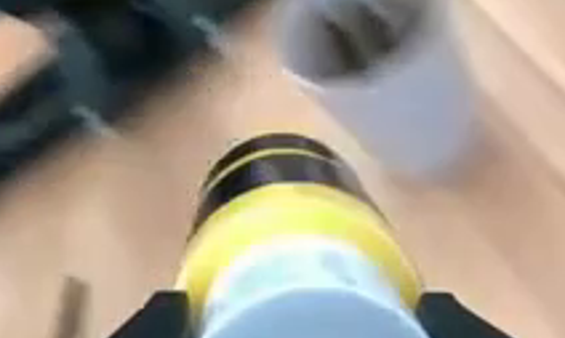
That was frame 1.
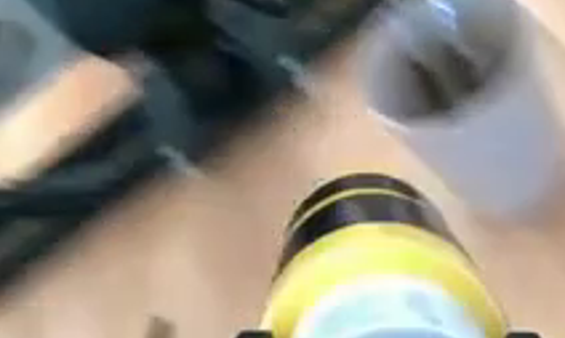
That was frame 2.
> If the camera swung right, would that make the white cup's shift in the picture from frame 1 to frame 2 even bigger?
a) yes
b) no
b)
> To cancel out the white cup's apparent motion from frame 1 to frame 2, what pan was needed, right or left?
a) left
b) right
b)
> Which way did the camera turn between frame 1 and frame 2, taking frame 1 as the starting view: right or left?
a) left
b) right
a)
